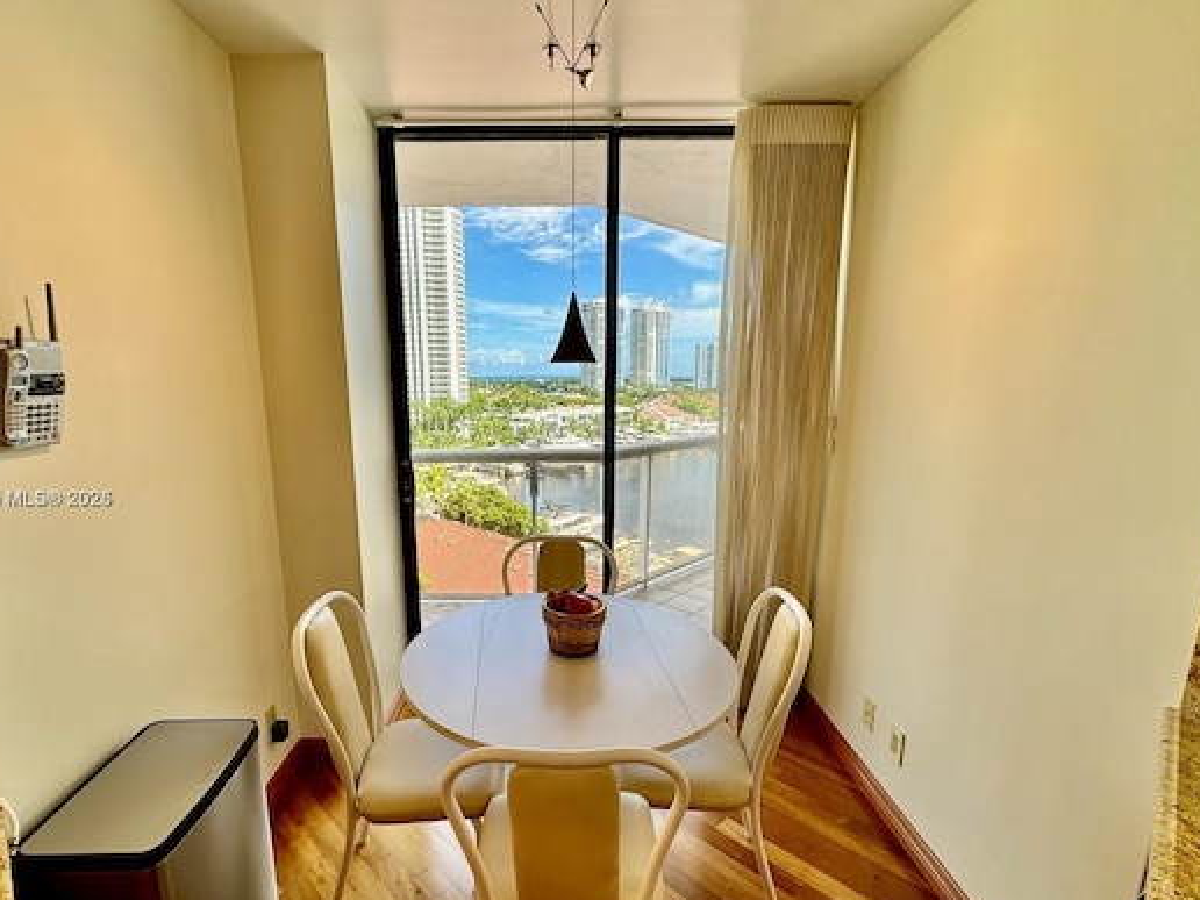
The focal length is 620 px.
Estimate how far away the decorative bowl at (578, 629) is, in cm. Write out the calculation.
Edge pixels: (541, 611), (607, 611)
Physical size ≈ 18.9 cm
Size in the image = 607 − 541 = 66 px
Distance = focal length × physical size / size in the image = 620 × 18.9 / 66 = 177.5 cm
